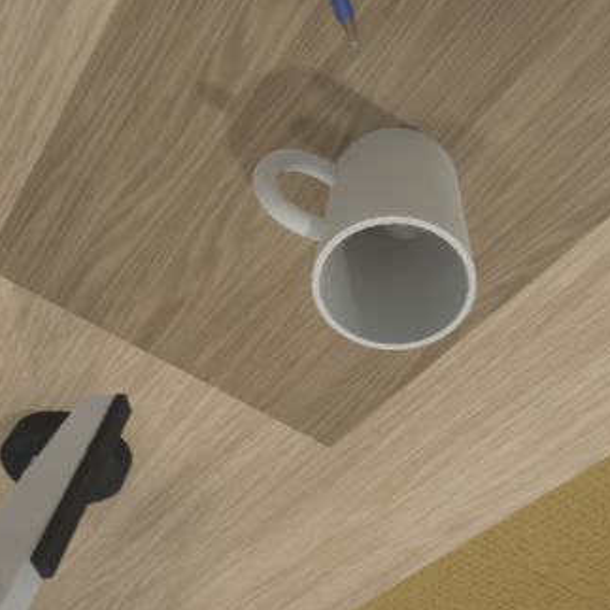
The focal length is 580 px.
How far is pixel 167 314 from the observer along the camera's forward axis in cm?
39.0

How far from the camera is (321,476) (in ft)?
1.57

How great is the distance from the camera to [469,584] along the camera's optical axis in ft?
6.09

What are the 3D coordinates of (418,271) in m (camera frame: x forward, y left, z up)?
(0.296, -0.061, 0.018)

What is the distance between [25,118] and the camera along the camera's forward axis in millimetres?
319

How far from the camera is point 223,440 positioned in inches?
18.22

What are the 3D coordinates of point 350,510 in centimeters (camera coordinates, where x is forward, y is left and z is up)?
(50.3, -4.2, -17.7)

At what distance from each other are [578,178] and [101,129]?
0.25m

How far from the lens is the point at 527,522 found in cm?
161.7

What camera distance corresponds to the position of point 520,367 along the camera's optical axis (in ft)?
1.25

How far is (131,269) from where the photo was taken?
14.59 inches

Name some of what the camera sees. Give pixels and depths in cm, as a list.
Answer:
- mug (389, 261): 31.0 cm

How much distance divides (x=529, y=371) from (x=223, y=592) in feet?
1.33
